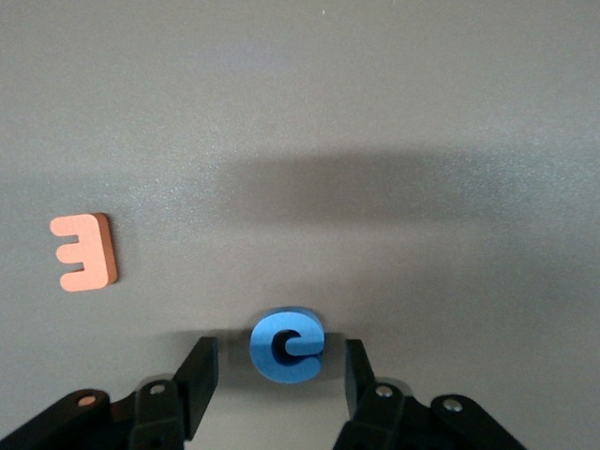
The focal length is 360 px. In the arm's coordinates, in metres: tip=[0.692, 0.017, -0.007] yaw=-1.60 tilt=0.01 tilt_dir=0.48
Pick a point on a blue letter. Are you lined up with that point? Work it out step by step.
Blue letter: pixel (285, 347)
Spot straight below the gripper: (280, 366)
Offset right in the image: about 0.003 m
Offset up in the image: about 0.011 m
Image right, in the arm's axes = (cos(yaw), sin(yaw)) = (cos(-1.60), sin(-1.60)) = (-0.029, -1.000)
Image up, in the arm's axes = (-sin(yaw), cos(yaw)) = (1.000, -0.029)
Move = offset right * image right + offset up * image up = 0.003 * (-0.029, -1.000) + 0.011 * (1.000, -0.029) = (0.011, -0.003) m
Goal = tip + move = (0.692, 0.017) + (0.011, -0.003) = (0.703, 0.014) m
Length of the move = sqrt(0.011^2 + (-0.003)^2) = 0.011 m
Lined up (within 0.02 m)? 0.011 < 0.02, so yes
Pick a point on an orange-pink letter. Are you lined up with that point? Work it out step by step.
Orange-pink letter: pixel (86, 251)
Spot straight below the gripper: (280, 366)
Offset right in the image: about -0.079 m
Offset up in the image: about 0.056 m
Image right, in the arm's axes = (cos(yaw), sin(yaw)) = (cos(-1.60), sin(-1.60)) = (-0.029, -1.000)
Image up, in the arm's axes = (-sin(yaw), cos(yaw)) = (1.000, -0.029)
Move = offset right * image right + offset up * image up = -0.079 * (-0.029, -1.000) + 0.056 * (1.000, -0.029) = (0.058, 0.077) m
Goal = tip + move = (0.692, 0.017) + (0.058, 0.077) = (0.750, 0.094) m
Length of the move = sqrt(0.058^2 + 0.077^2) = 0.096 m
Lined up (within 0.02 m)? 0.096 >= 0.02, so no
